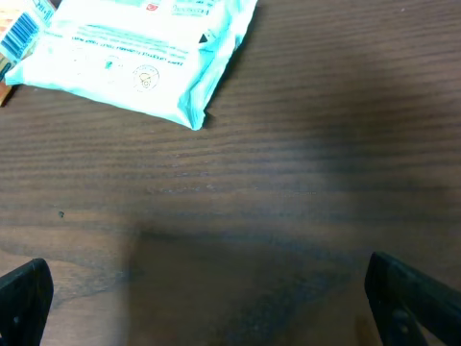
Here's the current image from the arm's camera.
> Is the bag at (x=132, y=53) on the left or right of the gripper as seen in the photo?
A. right
B. left
B.
> How far does the hand have to reach forward to get level with the bag at (x=132, y=53)?
A. 0.079 meters
B. 0.037 meters
A.
> To center the gripper's aim on the bag at (x=132, y=53), which vertical direction in the camera picture?
A. down
B. up
B.
